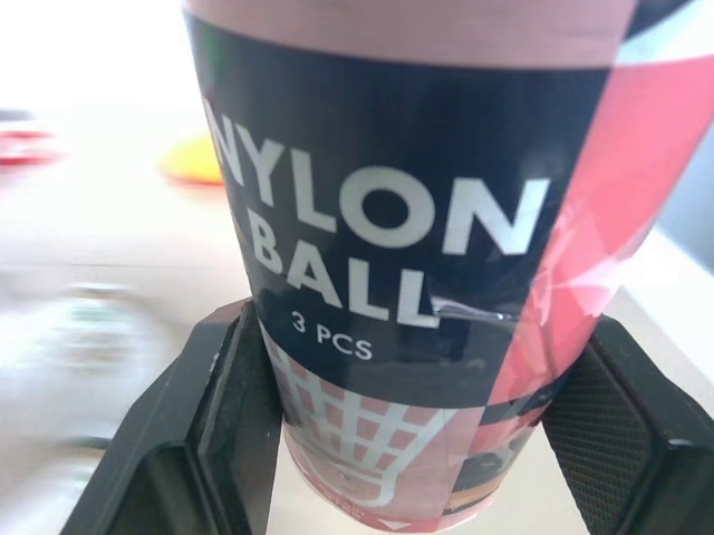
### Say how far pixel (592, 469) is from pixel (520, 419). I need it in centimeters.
1.4 cm

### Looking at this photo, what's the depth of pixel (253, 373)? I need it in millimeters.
66 mm

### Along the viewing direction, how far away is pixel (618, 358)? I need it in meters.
0.066 m

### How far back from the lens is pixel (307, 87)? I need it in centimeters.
4.3 cm

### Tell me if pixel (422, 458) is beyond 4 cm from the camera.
yes

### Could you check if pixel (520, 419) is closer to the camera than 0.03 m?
no

